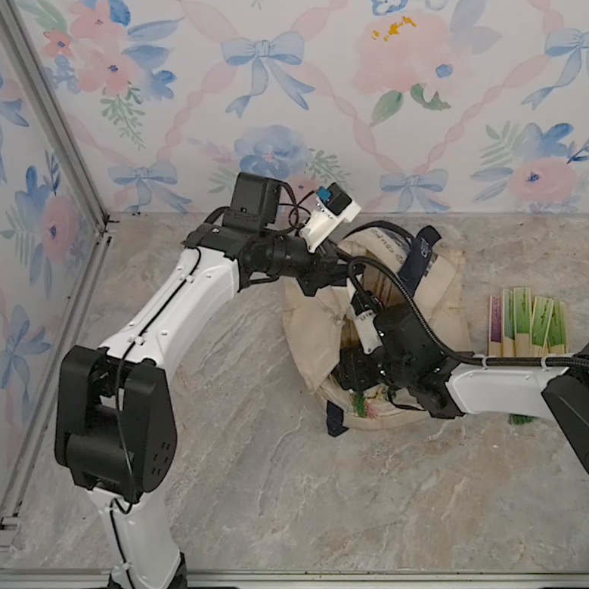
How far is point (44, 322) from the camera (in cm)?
107.0
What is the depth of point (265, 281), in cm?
79.0
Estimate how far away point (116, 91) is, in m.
1.037
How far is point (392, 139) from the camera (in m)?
1.127
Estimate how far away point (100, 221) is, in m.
1.253
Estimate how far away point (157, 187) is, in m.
1.213
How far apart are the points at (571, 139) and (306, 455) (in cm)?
79.9
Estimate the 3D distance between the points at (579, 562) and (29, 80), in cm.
116.2
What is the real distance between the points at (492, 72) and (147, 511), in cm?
88.6
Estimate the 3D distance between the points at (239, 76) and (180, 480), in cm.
69.9
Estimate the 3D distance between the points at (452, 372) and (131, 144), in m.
0.792
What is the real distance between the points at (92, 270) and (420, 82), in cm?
76.2
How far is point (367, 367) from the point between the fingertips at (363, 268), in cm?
15.5
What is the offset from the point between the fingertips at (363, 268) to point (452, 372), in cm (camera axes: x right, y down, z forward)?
10.9, 13.5, -11.6
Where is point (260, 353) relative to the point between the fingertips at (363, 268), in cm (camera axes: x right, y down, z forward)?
-17.8, 15.3, 18.7
